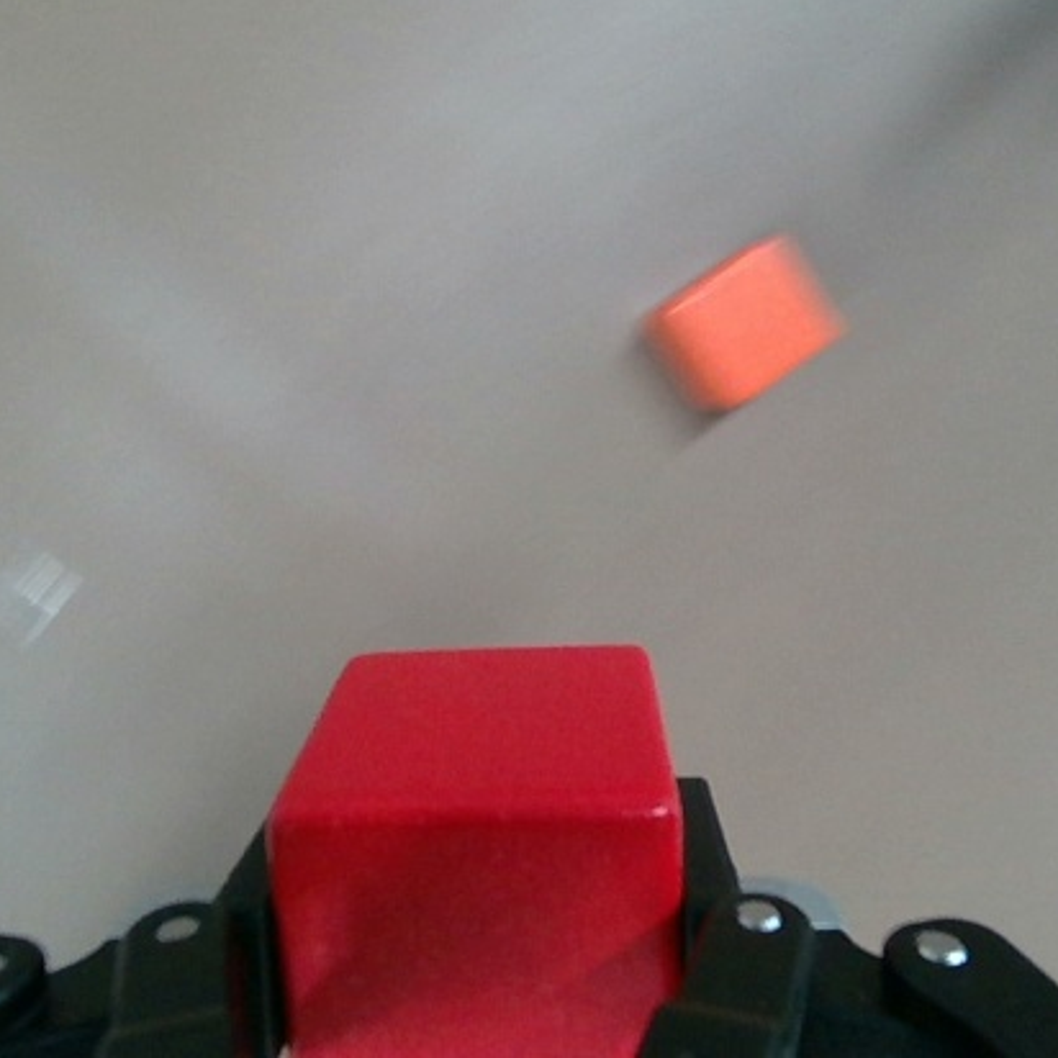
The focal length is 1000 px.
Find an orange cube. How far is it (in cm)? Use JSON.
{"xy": [753, 314], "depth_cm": 39.7}
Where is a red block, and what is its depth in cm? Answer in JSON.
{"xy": [476, 828], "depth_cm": 11.7}
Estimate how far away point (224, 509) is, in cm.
41.3
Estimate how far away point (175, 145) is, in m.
0.403
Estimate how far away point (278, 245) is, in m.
0.411
